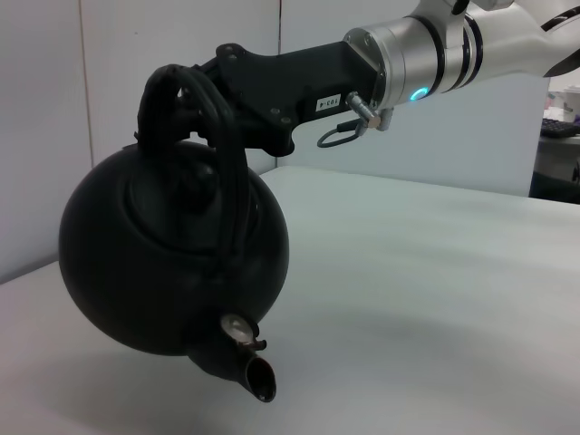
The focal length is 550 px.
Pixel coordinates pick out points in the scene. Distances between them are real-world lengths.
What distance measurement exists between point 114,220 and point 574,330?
0.353m

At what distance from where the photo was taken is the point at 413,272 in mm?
524

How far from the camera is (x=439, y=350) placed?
1.298ft

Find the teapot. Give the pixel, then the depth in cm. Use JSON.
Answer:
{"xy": [173, 263], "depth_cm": 26.5}

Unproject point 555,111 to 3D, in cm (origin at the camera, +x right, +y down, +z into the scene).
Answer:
(86.6, -34.4, 177.5)

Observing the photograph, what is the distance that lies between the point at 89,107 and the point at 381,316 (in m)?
0.350

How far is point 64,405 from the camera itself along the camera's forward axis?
33.1 centimetres

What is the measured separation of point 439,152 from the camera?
81.6cm

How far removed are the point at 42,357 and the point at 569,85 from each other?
187.0 cm

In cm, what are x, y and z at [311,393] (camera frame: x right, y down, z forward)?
(1.7, 10.9, 34.5)

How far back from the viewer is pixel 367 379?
1.184 feet

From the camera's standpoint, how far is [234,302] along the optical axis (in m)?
0.277

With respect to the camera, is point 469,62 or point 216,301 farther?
point 469,62

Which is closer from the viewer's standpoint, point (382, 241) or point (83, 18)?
point (83, 18)

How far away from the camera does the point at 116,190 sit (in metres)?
0.272

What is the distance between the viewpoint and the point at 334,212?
693 millimetres

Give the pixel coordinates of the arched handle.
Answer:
(195, 101)

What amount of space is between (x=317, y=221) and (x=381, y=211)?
0.094 metres

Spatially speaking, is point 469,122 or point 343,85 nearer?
point 343,85
